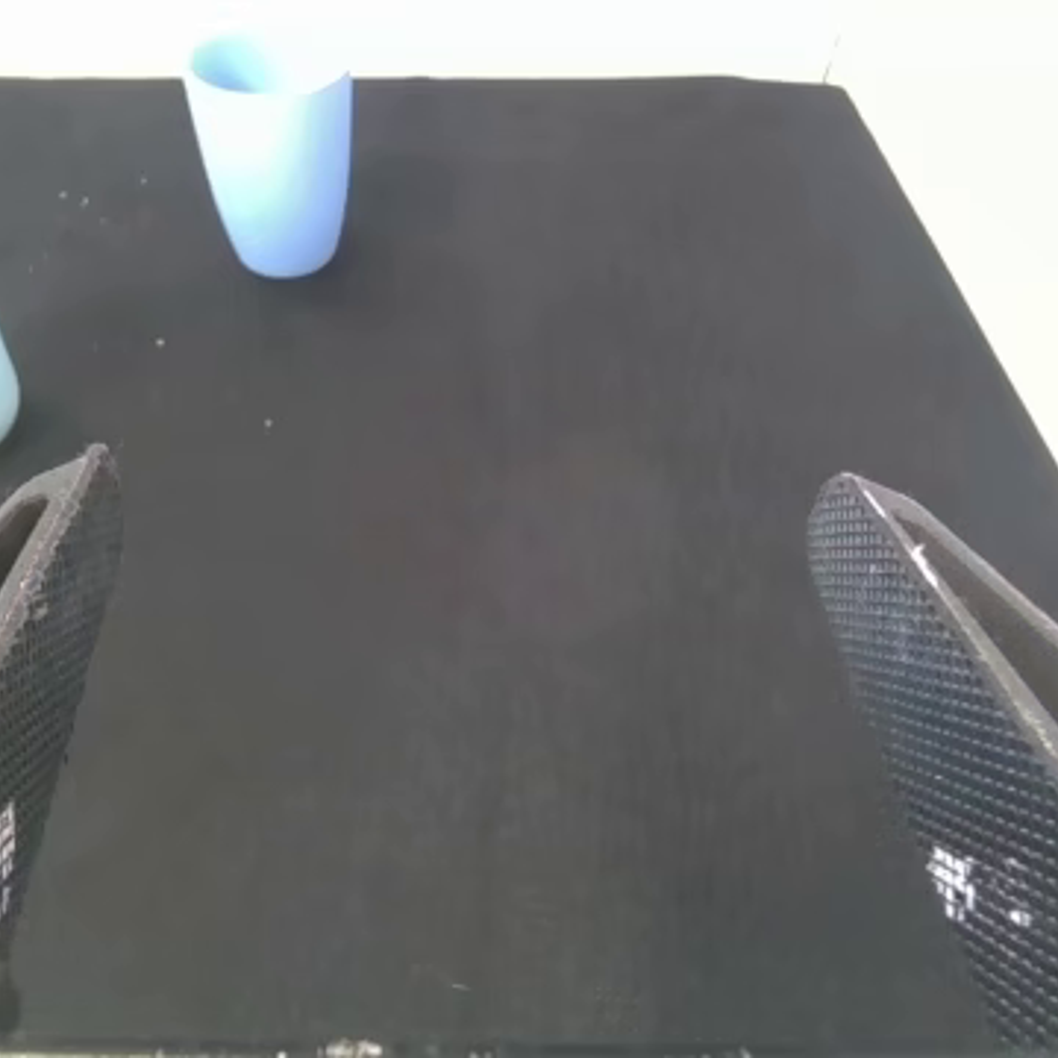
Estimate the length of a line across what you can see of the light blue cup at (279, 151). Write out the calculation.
Physical size: about 7.4 cm
Opposite edges: (201, 151), (351, 151)
Size in the image = 351 - 201 = 150 px
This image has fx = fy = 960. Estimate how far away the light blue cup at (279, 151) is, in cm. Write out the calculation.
Depth = focal length * physical size / size in the image = 960 * 7.4 / 150 = 47.4 cm
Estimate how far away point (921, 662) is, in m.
0.103
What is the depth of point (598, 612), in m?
0.408
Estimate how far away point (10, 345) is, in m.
0.515
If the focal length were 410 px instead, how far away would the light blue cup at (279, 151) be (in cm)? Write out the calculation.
Depth = focal length * physical size / size in the image = 410 * 7.4 / 150 = 20.2 cm
